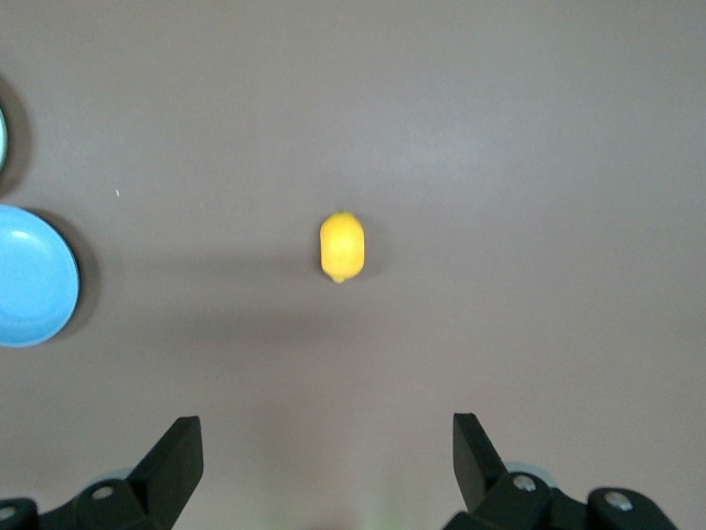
[INFO] pixel <186, 208> z distance from camera: 0.591 m.
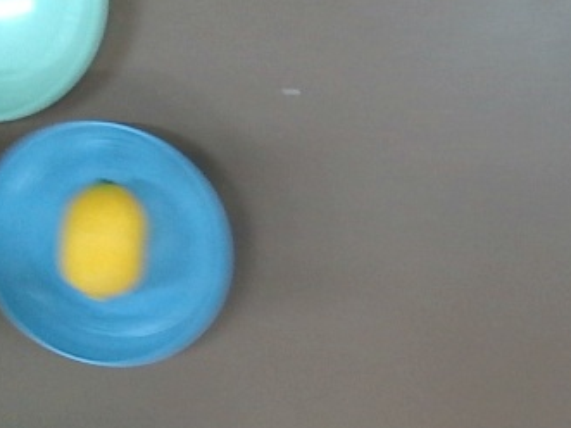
[INFO] pixel <0, 240> z distance from camera: 0.550 m.
